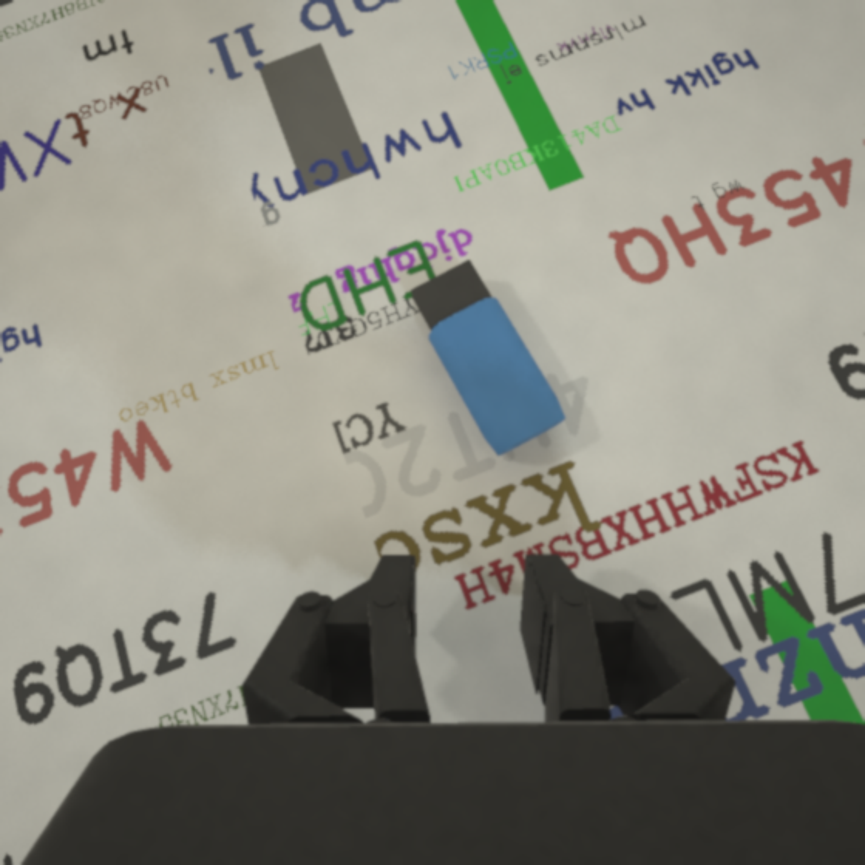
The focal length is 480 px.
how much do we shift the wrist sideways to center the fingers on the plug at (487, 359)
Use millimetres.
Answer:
Right 6 mm.
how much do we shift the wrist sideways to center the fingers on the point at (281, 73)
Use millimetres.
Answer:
Left 61 mm.
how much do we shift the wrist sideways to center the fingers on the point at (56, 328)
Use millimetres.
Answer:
Left 130 mm.
